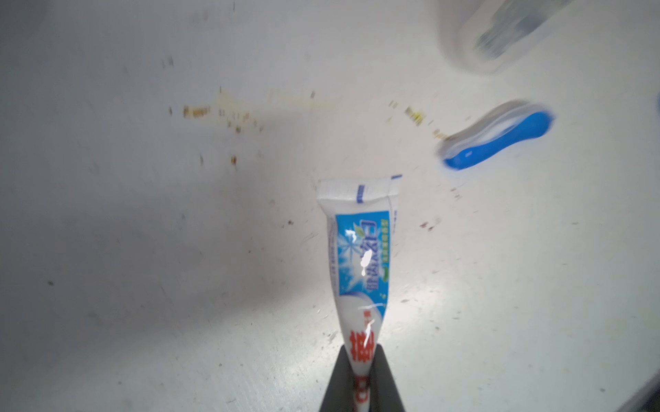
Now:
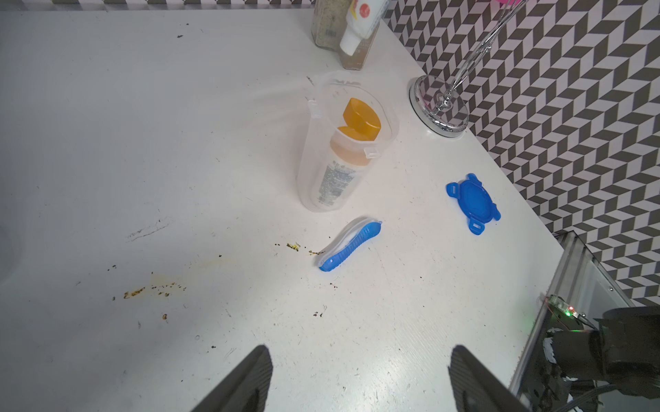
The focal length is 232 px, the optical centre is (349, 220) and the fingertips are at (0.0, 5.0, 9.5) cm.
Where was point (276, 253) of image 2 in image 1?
[389, 118]
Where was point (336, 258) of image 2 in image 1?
[475, 152]
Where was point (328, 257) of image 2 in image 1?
[464, 148]
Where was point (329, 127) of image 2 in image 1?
out of view
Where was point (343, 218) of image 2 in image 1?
[496, 94]
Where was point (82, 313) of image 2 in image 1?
[131, 118]
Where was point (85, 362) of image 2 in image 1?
[136, 187]
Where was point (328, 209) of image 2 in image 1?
[478, 70]
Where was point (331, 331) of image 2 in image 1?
[438, 254]
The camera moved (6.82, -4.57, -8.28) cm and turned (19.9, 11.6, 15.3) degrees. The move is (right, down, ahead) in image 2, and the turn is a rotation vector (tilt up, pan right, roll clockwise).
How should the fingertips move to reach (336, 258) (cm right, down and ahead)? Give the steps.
Same point in image 1: (475, 152)
Lens distortion: small
Corrected for the turn = (475, 152) rotated by (-19.9, -11.6, -15.3) degrees = (406, 215)
Disparity in x = 406 - 336 = 70 px
Pixels from centre = 406 - 349 = 57 px
Depth = (focal length × move right - pixels from centre × move ahead) / disparity = (232 × 6.82 - 57 × (-8.28)) / 70 = (1582.24 - (-471.96)) / 70 = 2054.2 / 70 = 29.3 cm
Right of the camera ≈ -1.7 cm
Down from the camera ≈ 4.5 cm
Offset = (right, down, depth) - fingertips = (-1.7, 4.5, 29.3) - (0.0, 5.0, 9.5) = (-1.7, -0.5, 19.8) cm
Between the fingers? no
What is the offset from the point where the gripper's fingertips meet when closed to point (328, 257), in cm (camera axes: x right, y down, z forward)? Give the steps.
Same point in image 1: (464, 148)
Lens distortion: small
Corrected for the turn = (464, 148) rotated by (-19.9, -11.6, -15.3) degrees = (396, 214)
Disparity in x = 396 - 328 = 68 px
Pixels from centre = 396 - 349 = 47 px
Depth = (focal length × move right - pixels from centre × move ahead) / disparity = (232 × 6.82 - 47 × (-8.28)) / 68 = (1582.24 - (-389.16)) / 68 = 1971.4 / 68 = 29.0 cm
Right of the camera ≈ -2.7 cm
Down from the camera ≈ 4.4 cm
Offset = (right, down, depth) - fingertips = (-2.7, 4.4, 29.0) - (0.0, 5.0, 9.5) = (-2.7, -0.6, 19.5) cm
Between the fingers? no
